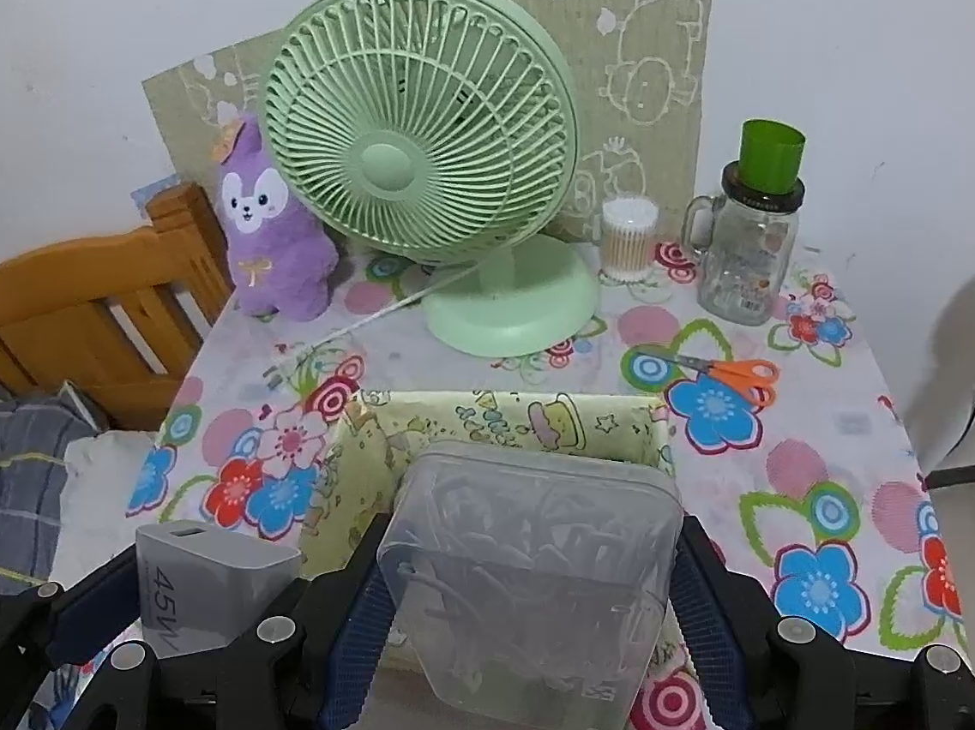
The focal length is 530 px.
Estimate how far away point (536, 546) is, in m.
0.101
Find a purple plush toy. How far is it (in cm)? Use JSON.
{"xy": [280, 255], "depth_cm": 46.9}
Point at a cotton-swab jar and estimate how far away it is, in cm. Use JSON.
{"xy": [628, 217], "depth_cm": 47.2}
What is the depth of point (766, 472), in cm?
37.3
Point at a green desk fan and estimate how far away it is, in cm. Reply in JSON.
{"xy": [418, 104], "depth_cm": 25.1}
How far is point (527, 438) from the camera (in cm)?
33.2
